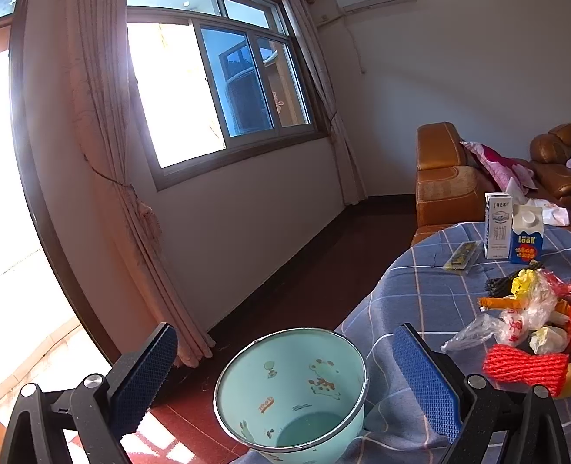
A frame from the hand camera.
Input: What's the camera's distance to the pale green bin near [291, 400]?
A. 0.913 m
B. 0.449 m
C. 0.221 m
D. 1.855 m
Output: B
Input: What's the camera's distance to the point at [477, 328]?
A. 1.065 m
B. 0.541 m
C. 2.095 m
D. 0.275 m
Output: D
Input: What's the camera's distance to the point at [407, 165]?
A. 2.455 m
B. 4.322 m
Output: A
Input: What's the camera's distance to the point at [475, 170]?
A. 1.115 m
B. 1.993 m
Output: A
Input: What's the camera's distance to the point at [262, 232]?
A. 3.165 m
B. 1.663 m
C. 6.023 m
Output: B
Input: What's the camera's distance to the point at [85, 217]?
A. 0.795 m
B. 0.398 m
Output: A
